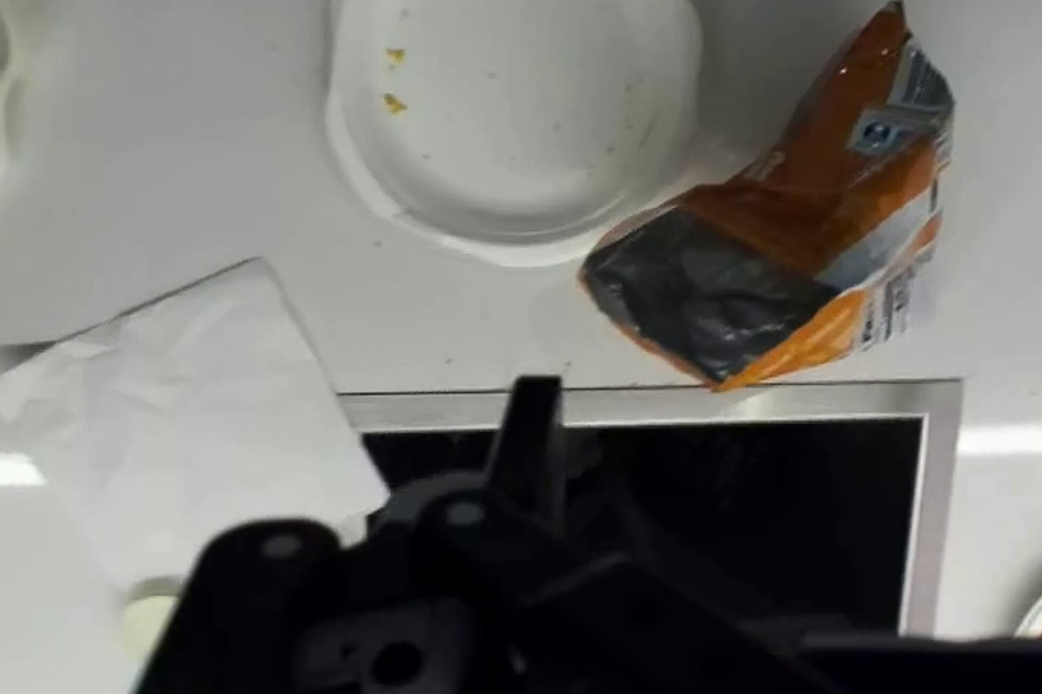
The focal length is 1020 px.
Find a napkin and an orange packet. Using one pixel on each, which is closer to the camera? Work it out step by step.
Napkin: at (193, 412), depth ≈ 42.7 cm
Orange packet: at (816, 223), depth ≈ 30.8 cm
Comparison: 30.8 < 42.7
Answer: orange packet
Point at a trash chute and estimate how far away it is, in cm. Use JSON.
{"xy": [934, 502], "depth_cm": 48.1}
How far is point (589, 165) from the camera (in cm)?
41.7
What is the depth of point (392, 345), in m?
0.430
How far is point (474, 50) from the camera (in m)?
0.399
